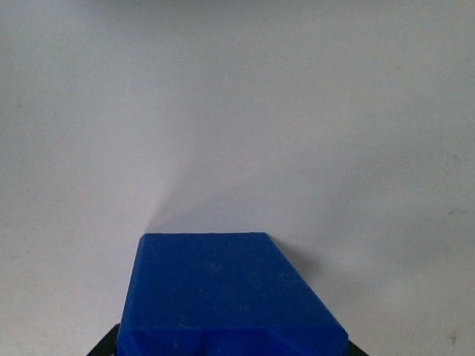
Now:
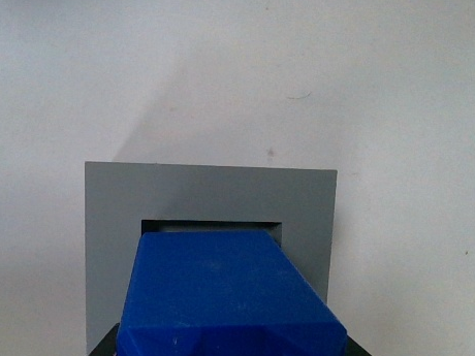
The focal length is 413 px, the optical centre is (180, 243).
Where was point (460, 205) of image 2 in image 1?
out of view
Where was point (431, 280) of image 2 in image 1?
out of view
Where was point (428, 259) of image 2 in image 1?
out of view
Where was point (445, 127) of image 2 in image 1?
out of view
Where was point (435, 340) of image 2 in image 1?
out of view
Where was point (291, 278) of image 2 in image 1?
on the gripper
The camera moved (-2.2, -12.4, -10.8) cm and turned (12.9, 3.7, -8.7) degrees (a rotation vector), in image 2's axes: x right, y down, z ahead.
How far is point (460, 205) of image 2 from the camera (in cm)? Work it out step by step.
In image 1: out of view, so can't triangulate
Depth ~ 24.7 cm
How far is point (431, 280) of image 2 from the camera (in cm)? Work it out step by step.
In image 1: out of view, so can't triangulate
Depth ~ 25.0 cm
